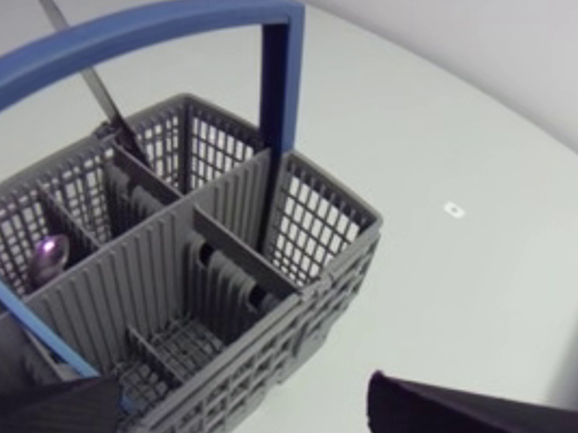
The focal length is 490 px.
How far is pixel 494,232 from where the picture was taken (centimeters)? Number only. 42.9
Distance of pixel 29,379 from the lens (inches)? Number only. 7.7
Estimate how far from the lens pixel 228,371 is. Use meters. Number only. 0.178
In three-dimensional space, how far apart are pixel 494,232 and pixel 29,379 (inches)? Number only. 15.5
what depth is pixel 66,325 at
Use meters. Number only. 0.203
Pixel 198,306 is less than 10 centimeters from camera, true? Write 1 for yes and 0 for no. 0
